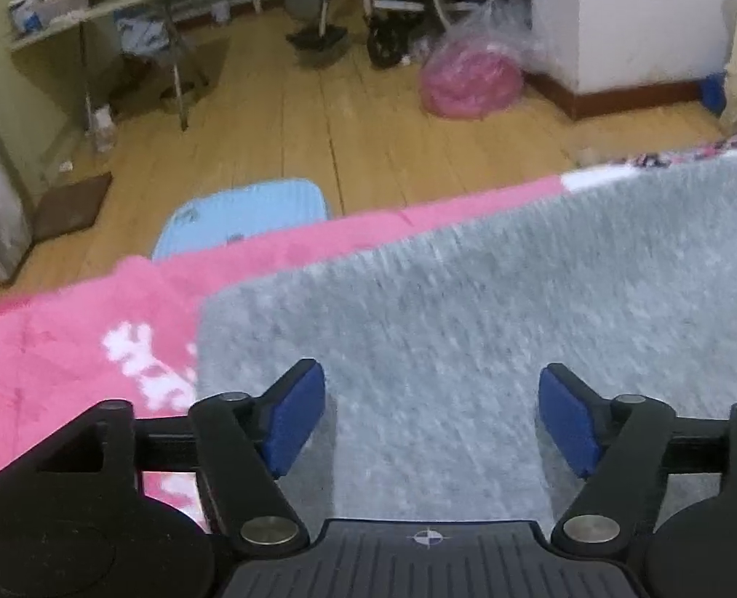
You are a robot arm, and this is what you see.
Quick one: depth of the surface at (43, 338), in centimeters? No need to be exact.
Approximately 25 cm.

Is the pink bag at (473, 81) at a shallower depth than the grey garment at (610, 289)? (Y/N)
N

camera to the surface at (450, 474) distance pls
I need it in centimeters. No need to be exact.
Roughly 15 cm from the viewpoint.

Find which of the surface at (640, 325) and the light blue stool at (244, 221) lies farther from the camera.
The light blue stool at (244, 221) is further away.

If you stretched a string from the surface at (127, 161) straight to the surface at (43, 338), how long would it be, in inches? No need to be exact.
About 56 in, straight-line.

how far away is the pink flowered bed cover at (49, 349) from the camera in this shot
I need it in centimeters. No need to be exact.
Somewhere near 24 cm.

